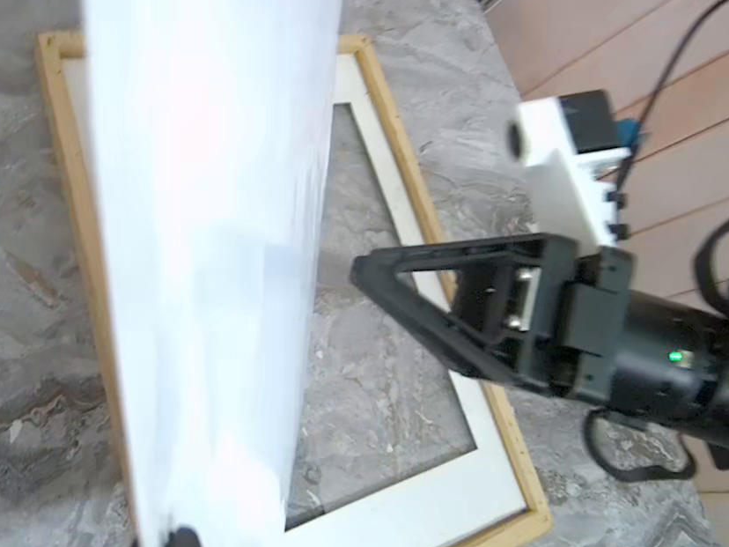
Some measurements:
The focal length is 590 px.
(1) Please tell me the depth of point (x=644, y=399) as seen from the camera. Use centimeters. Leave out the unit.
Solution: 33.3
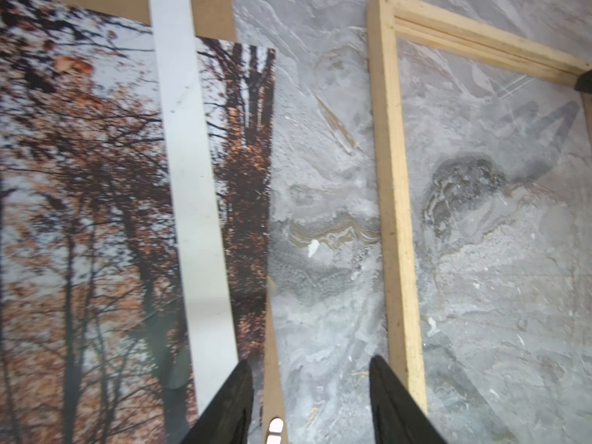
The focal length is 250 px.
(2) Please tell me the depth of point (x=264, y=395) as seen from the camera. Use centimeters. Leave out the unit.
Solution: 15.5
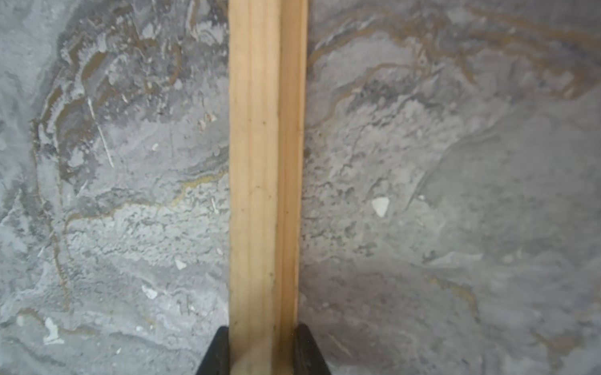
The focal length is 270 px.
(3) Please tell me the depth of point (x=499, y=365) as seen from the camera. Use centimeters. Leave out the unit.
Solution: 9.6
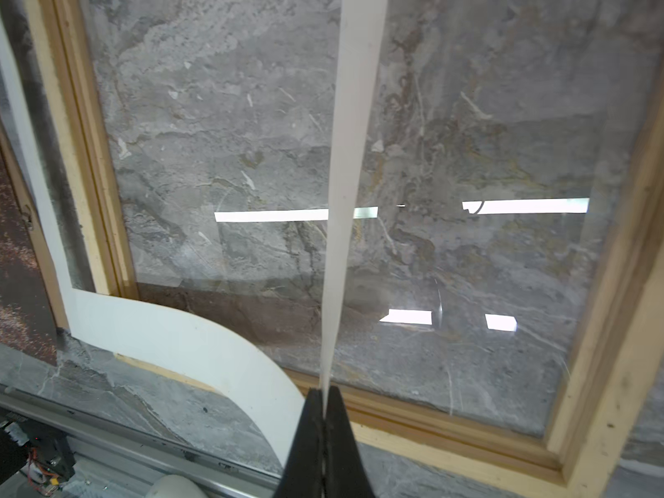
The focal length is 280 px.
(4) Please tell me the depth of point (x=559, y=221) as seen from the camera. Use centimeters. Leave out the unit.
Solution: 12.9
